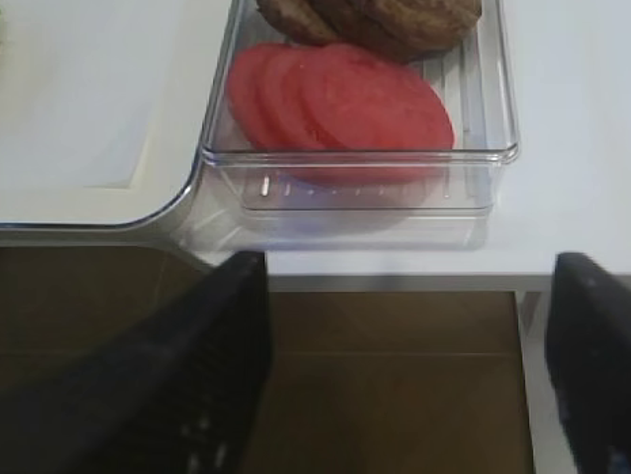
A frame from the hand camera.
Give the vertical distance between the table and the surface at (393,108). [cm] 2.6 cm
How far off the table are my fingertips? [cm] 15.5 cm
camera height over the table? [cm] 26.9 cm
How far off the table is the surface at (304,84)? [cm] 4.6 cm
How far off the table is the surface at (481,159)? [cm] 4.8 cm
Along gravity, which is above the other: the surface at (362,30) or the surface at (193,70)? The surface at (362,30)
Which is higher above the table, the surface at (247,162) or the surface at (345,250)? The surface at (247,162)
